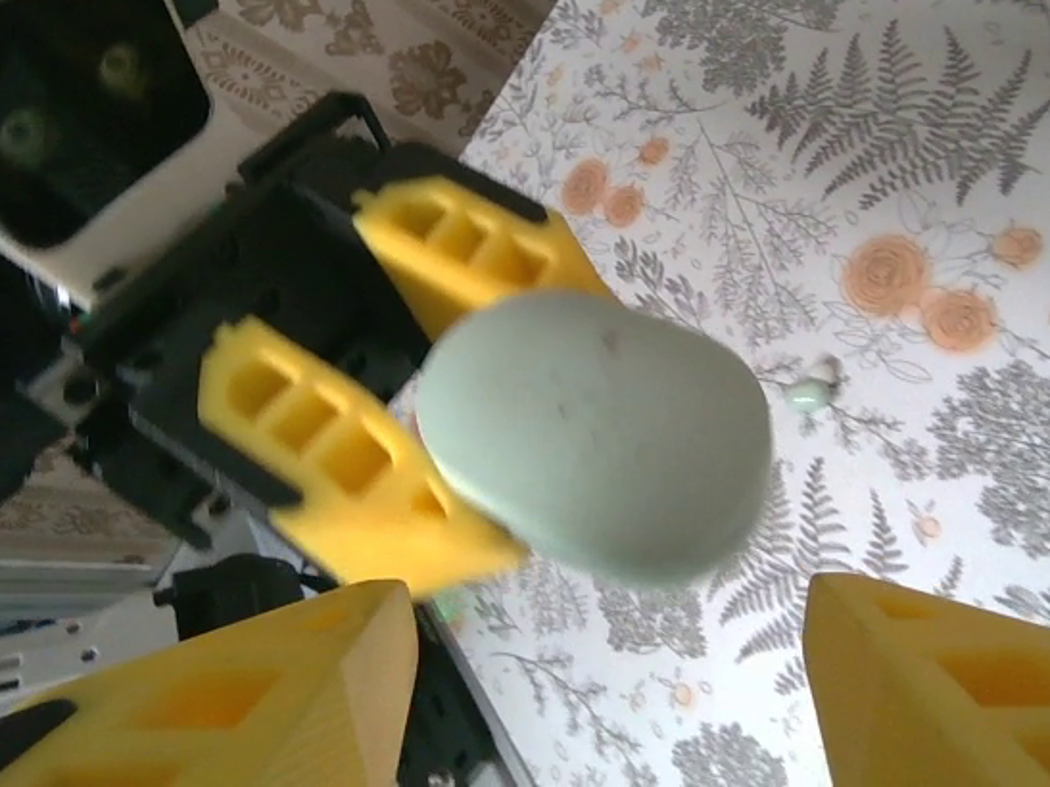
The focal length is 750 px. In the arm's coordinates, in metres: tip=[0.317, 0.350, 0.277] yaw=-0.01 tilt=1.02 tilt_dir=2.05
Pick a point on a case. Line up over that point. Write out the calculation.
Case: pixel (596, 430)
Spot straight below the gripper: (1021, 629)
Error right in the image ~ -0.003 m
Error up in the image ~ 0.024 m
Image right, in the arm's axes = (cos(yaw), sin(yaw)) = (cos(-0.01), sin(-0.01)) = (1.000, -0.010)
Image up, in the arm's axes = (-sin(yaw), cos(yaw)) = (0.010, 1.000)
Move = error right * image right + error up * image up = -0.003 * (1.000, -0.010) + 0.024 * (0.010, 1.000) = (-0.003, 0.024) m
New position = tip + move = (0.317, 0.350) + (-0.003, 0.024) = (0.314, 0.374) m
Length of the move = sqrt((-0.003)**2 + 0.024**2) = 0.024 m
Lined up to begin with (within 0.02 m)? 0.024 >= 0.02, so no
